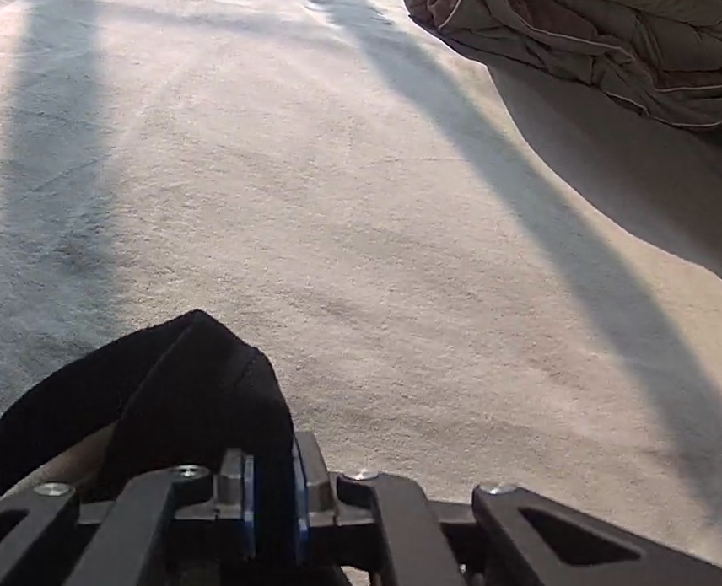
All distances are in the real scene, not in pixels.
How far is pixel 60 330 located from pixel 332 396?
116 mm

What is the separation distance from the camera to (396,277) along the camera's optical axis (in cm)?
32.5

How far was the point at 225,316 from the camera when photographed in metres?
0.268

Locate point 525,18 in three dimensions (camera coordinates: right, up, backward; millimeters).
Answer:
(202, 319, -674)

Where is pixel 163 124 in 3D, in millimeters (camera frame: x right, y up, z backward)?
(-122, 107, -370)

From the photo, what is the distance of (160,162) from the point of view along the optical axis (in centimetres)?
33.9

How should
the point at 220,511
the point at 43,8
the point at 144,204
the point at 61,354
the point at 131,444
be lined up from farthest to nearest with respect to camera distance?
the point at 43,8
the point at 144,204
the point at 61,354
the point at 131,444
the point at 220,511

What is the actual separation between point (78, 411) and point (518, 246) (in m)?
0.298

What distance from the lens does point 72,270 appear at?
0.261 meters

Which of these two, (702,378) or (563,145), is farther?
(563,145)

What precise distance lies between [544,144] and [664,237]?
134mm

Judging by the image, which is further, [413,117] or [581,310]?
[413,117]

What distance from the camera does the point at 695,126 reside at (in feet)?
2.344

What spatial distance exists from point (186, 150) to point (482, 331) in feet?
0.650

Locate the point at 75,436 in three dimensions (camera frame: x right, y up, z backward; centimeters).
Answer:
(-6.7, -3.5, -13.5)

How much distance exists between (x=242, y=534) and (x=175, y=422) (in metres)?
0.042

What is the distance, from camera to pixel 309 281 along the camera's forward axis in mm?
302

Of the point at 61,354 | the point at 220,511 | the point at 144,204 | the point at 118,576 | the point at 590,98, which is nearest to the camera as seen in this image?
the point at 118,576

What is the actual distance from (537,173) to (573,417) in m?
0.245

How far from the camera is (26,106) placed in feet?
1.135

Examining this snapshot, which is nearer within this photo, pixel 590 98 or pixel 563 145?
pixel 563 145

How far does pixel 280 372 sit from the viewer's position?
0.254m

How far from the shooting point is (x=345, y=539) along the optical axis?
3.64 inches
